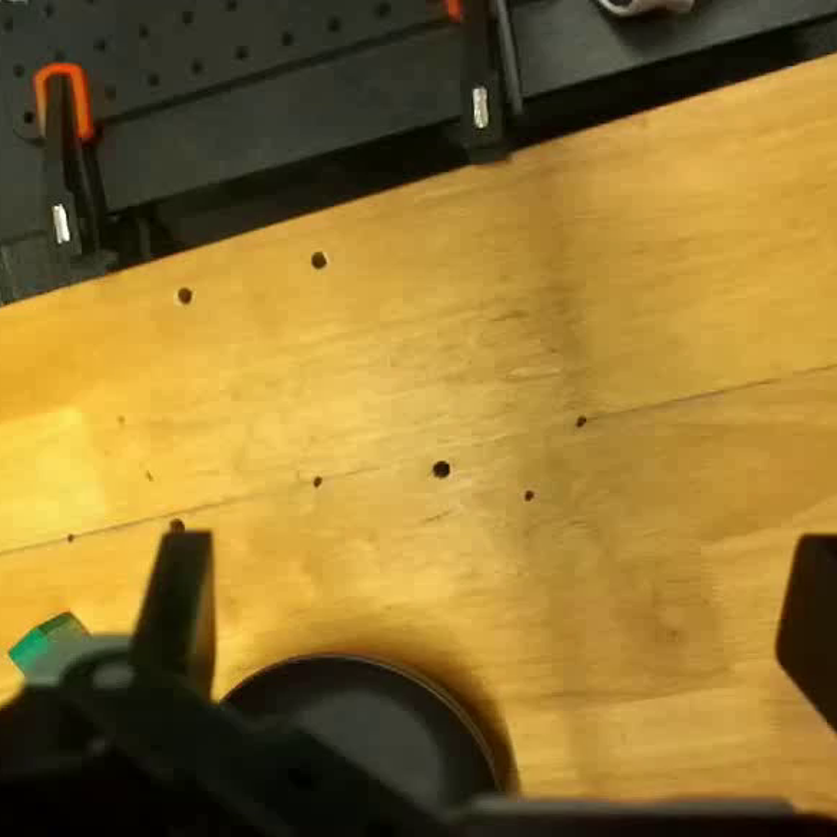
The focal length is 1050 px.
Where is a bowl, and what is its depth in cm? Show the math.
Pixel: (462, 725)
Opposite edges: (273, 664), (504, 777)
Size in pixels = sqrt((504 - 273)^2 + (777 - 664)^2) = 257 px
Physical size: about 14.3 cm
Depth = focal length * physical size / size in pixels = 1050 * 14.3 / 257 = 58.4 cm
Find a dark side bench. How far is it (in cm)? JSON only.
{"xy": [254, 145], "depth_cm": 59.5}
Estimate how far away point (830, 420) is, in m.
0.524
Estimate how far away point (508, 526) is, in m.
0.578
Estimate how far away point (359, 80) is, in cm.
57.4
